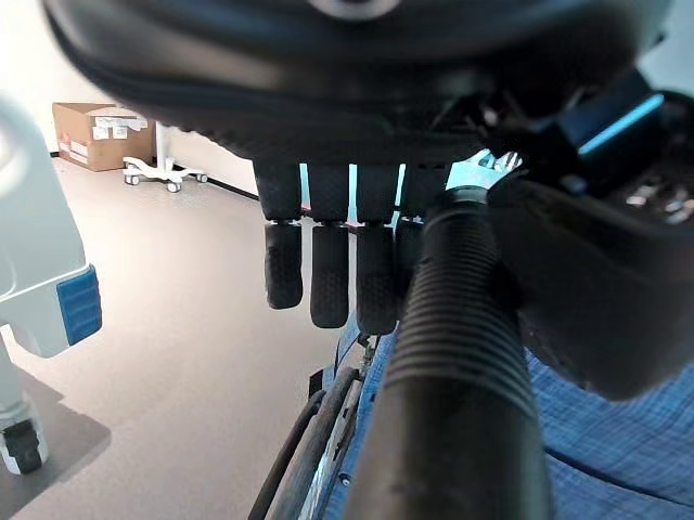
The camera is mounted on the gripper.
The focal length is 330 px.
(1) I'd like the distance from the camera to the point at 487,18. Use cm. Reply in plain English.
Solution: Estimated at 4.3 cm.
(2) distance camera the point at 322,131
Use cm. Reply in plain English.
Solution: It's roughly 6.2 cm from the lens.
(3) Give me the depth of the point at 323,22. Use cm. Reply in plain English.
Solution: The depth is 4.3 cm.
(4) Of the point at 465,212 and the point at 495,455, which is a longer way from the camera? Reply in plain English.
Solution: I think the point at 465,212.
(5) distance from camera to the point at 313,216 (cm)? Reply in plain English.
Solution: Close to 12.5 cm.
